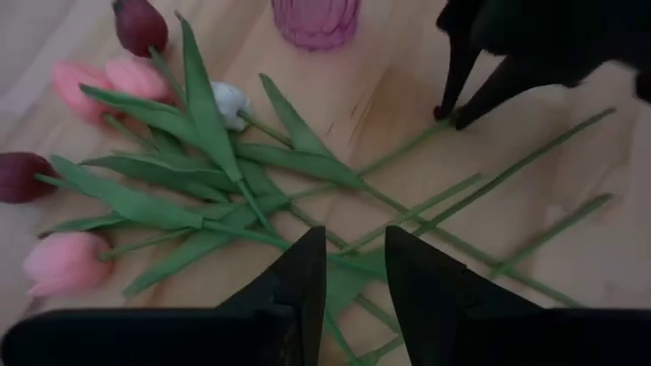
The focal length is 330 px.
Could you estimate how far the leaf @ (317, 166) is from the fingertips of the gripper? Something like 11.4 centimeters.
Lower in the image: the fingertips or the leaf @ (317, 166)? The fingertips are lower in the image.
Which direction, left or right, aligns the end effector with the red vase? left
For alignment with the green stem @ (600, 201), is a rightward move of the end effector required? yes
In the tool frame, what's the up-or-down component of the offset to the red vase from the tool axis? It's 8.8 centimeters up.
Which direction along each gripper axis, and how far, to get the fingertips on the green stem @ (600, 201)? The gripper should go 18.1 centimeters right, 3.3 centimeters down and 11.5 centimeters forward.
